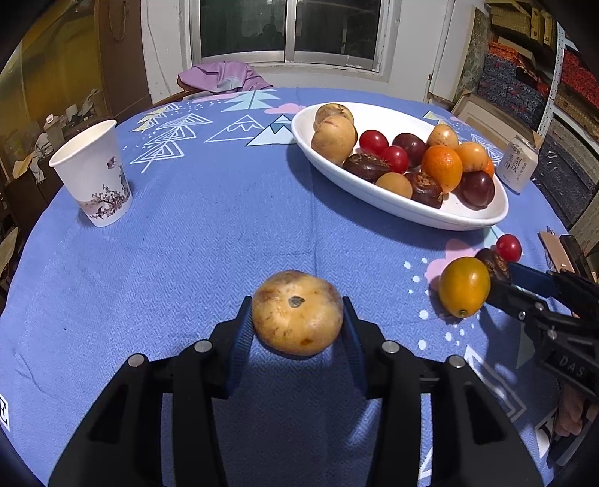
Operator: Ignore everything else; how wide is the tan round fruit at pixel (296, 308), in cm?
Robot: 4.3 cm
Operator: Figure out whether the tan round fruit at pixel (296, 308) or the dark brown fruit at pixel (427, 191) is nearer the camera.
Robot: the tan round fruit
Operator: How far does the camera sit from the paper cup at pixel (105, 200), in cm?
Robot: 14.6 cm
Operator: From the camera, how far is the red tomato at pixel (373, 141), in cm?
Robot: 20.8 cm
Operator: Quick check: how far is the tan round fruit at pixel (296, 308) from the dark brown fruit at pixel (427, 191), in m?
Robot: 0.140 m
